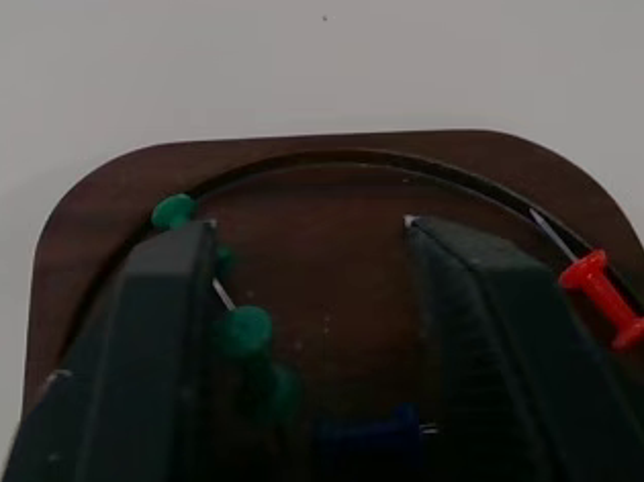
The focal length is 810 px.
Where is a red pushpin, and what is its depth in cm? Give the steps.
Position in the image: (587, 274)
Edge pixels: (539, 212), (639, 341)
Span in pixels = sqrt((639 - 539)^2 + (341 - 212)^2) = 163 px
Physical span ≈ 2.6 cm
Depth = focal length * physical span / span in pixels = 810 * 2.6 / 163 = 12.9 cm
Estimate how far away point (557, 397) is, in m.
0.063
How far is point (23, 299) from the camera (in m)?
0.137
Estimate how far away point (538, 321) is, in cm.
7.1
